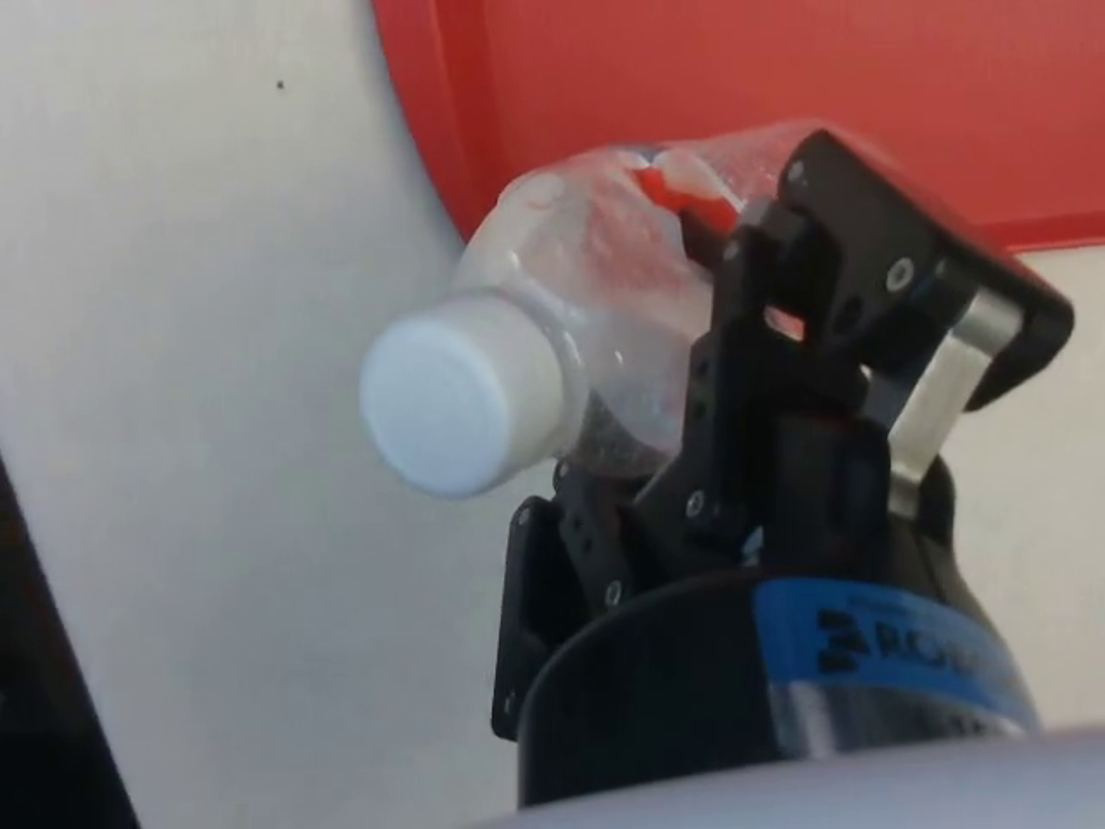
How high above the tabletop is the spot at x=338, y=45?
0.0 inches.
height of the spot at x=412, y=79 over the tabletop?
1.1 inches.
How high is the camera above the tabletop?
16.7 inches.
